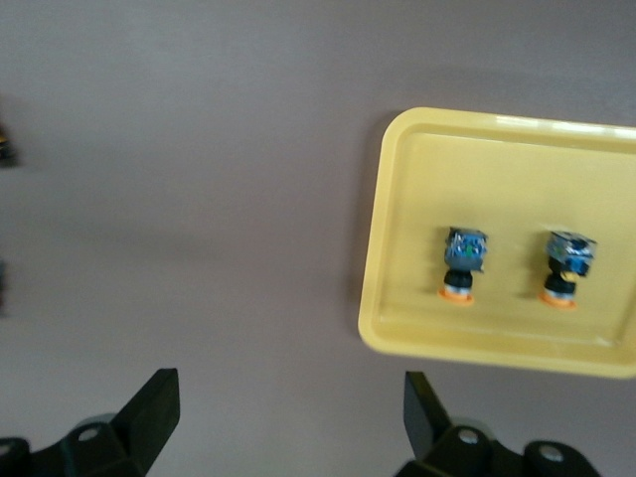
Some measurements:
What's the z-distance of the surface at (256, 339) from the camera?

47.3 centimeters

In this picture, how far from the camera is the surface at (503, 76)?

36.9 centimeters

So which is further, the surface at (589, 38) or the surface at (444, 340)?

The surface at (444, 340)

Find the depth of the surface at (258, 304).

45.9 centimeters

